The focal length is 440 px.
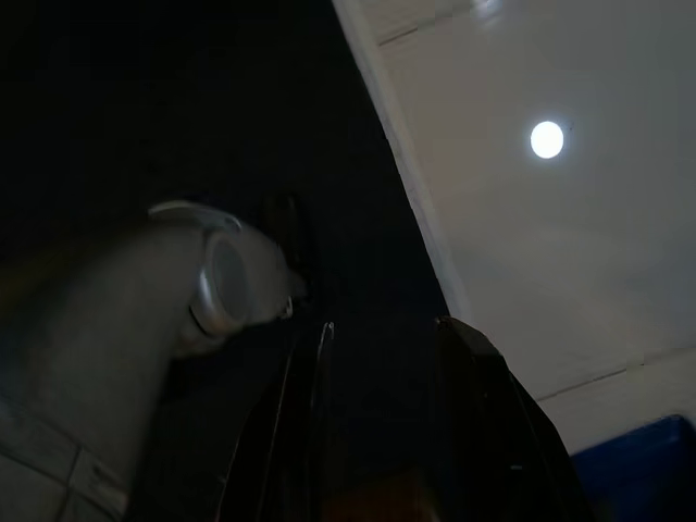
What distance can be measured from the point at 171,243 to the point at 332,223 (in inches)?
19.02

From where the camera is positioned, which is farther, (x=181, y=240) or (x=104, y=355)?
(x=181, y=240)

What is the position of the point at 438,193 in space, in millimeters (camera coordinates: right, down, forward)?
(134, -91, 649)

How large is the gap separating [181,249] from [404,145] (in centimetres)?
47.0

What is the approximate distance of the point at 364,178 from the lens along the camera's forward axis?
705 mm

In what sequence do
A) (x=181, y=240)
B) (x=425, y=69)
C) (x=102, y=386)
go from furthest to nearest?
1. (x=425, y=69)
2. (x=181, y=240)
3. (x=102, y=386)

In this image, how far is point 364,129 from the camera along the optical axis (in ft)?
2.320

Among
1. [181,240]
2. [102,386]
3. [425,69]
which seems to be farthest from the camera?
[425,69]

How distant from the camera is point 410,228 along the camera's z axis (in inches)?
27.61

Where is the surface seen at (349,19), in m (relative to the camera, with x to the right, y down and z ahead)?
(0.002, -0.354, 0.659)

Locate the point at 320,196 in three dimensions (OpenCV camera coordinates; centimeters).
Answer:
(-4.4, -9.4, 70.5)

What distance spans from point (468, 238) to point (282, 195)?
11.06 inches

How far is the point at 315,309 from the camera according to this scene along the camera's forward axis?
2.324 feet

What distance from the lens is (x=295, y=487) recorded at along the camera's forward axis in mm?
67

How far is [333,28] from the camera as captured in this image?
711mm

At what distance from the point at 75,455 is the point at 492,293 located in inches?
23.95

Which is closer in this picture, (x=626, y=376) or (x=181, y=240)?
(x=181, y=240)

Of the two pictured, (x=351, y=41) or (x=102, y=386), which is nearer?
(x=102, y=386)

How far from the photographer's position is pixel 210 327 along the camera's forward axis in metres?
0.251

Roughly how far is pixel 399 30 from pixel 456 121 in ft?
0.536

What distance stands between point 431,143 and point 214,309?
48.5 cm

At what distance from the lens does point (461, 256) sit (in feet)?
2.137

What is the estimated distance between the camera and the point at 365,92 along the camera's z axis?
69.6cm
